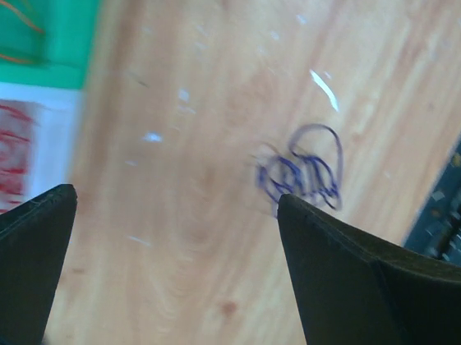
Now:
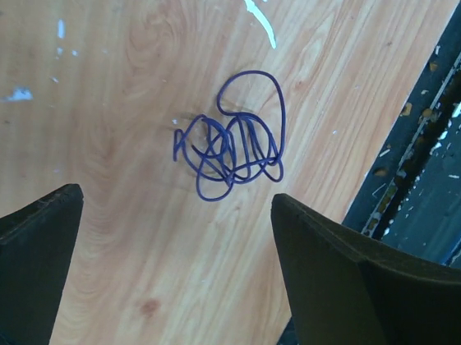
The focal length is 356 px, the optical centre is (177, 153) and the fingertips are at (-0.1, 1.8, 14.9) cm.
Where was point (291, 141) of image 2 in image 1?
[350, 180]
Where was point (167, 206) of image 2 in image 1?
[249, 225]
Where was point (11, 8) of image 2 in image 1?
[153, 82]
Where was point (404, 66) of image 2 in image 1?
[447, 124]
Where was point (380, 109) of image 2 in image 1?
[426, 158]
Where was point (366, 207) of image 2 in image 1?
[422, 242]
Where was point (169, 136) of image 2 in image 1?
[253, 171]
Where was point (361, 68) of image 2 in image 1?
[408, 125]
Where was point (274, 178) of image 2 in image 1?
[335, 208]
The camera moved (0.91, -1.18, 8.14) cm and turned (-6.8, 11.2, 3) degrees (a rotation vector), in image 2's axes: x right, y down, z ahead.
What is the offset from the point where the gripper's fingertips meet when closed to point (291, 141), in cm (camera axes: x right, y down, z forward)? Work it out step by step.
In image 1: (350, 180)
Lens distortion: small, but there's too little parallax to triangulate reliably
Depth by eye ≈ 22.5 cm
Right of the camera = (x - centre x) * depth / focal length = (291 - 177) * 22.5 / 356 = 7.2 cm
Down from the camera = (y - centre y) * depth / focal length = (141 - 153) * 22.5 / 356 = -0.8 cm
Offset = (right, down, depth) - fingertips = (7.2, -0.8, 22.5) - (-0.1, 1.8, 14.9) = (7.3, -2.6, 7.6) cm
Between the fingers? no
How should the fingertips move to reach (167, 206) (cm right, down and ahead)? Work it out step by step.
In image 1: (249, 225)
Lens distortion: small
Without the rotation = (249, 225) rotated by (6.8, -11.2, -3) degrees = (180, 179)
Disparity in y = 179 - 206 = -27 px
Pixels from centre = 179 - 153 = 26 px
Depth = (focal length * move down - pixels from centre * move ahead) / disparity = (356 * (-1.18) - 26 * 8.14) / (-27) = (-420.08 - 211.64) / (-27) = -631.72 / (-27) = 23.4 cm
Right of the camera = (x - centre x) * depth / focal length = (167 - 177) * 23.4 / 356 = -0.7 cm
Down from the camera = (y - centre y) * depth / focal length = (206 - 153) * 23.4 / 356 = 3.5 cm
Offset = (right, down, depth) - fingertips = (-0.7, 3.5, 23.4) - (-0.1, 1.8, 14.9) = (-0.6, 1.7, 8.5) cm
Between the fingers? no
